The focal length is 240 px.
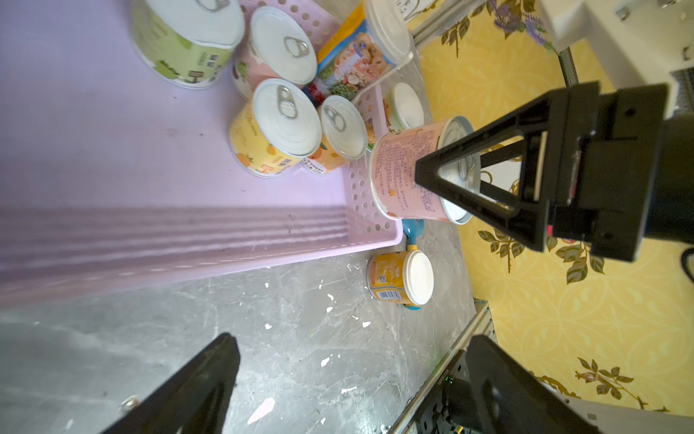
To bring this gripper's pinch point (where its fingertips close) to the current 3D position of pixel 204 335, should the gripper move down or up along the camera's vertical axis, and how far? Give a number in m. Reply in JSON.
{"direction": "down", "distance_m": 0.050}

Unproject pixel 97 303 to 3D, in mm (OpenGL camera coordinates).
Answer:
(-175, -60, -168)

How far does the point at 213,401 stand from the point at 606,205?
0.548ft

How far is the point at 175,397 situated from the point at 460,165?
7.40 inches

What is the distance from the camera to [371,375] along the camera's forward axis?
330 mm

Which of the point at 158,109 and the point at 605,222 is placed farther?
the point at 158,109

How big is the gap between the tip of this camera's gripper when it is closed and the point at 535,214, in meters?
0.10

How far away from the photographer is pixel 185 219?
0.701 feet

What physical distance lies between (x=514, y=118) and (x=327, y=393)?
30.6 centimetres

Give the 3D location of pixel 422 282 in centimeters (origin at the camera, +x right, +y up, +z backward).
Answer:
(10.0, -9.0, -32.5)

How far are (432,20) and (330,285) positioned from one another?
729 mm

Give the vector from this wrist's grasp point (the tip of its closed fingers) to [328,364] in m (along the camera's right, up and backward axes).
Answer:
(-0.023, -0.120, -0.192)

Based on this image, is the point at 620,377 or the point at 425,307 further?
the point at 620,377

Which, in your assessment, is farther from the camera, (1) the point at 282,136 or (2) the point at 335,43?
(2) the point at 335,43

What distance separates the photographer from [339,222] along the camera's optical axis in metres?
0.34

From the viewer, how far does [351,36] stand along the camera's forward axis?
9.63 inches

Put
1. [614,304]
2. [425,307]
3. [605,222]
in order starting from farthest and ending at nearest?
[614,304] > [425,307] > [605,222]

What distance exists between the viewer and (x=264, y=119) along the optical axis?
0.22 metres

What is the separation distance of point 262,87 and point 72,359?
0.752ft

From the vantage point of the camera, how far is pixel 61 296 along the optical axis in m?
0.11

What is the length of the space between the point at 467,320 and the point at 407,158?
537 millimetres

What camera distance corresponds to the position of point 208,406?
83mm

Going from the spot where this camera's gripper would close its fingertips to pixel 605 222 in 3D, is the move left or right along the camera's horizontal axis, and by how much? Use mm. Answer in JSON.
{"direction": "right", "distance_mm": 106}

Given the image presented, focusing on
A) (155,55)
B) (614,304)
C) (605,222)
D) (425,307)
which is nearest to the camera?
(605,222)

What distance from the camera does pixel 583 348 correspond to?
0.54 metres

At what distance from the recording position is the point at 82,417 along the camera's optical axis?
0.15 meters

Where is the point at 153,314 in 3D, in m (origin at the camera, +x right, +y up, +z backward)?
(-0.151, -0.075, -0.187)
